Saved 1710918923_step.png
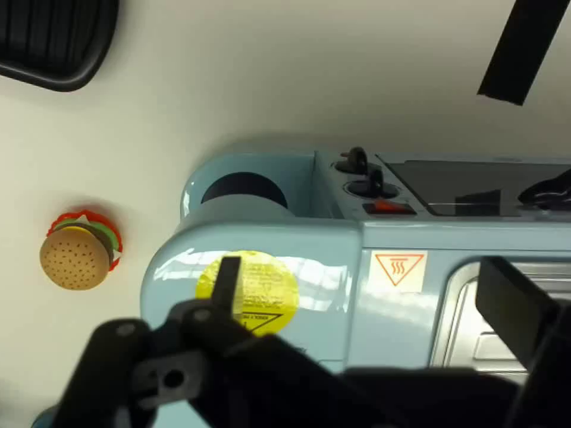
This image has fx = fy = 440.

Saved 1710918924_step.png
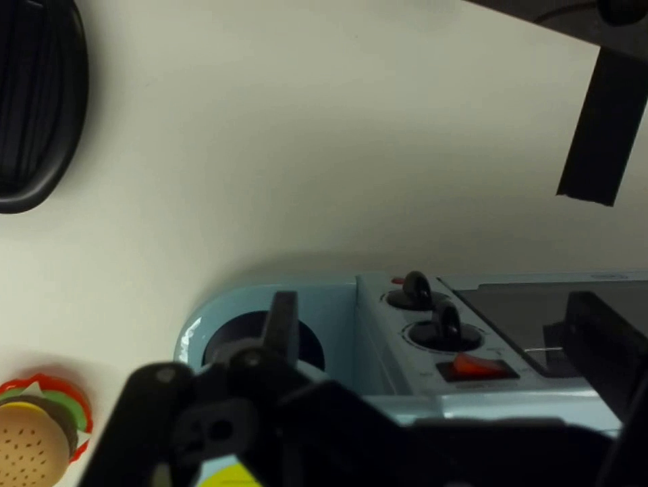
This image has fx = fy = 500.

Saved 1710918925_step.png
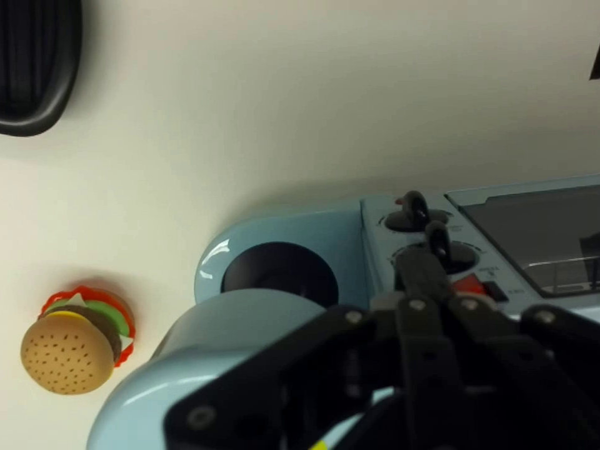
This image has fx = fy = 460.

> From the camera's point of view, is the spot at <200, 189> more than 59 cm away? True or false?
false
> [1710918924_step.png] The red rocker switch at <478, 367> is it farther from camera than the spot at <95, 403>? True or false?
false
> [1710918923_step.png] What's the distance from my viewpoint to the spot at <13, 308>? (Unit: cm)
51.3
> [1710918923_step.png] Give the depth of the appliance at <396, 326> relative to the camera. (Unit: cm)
28.1
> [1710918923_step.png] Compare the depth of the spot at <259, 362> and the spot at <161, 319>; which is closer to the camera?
spot at <259, 362>
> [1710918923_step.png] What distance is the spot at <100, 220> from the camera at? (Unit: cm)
45.9
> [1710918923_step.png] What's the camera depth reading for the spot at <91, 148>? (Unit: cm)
44.2
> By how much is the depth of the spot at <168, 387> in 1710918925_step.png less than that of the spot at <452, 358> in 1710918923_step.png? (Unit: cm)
12.0
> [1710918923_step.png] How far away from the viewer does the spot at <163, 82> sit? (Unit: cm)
42.1
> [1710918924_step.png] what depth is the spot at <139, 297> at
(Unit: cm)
38.0
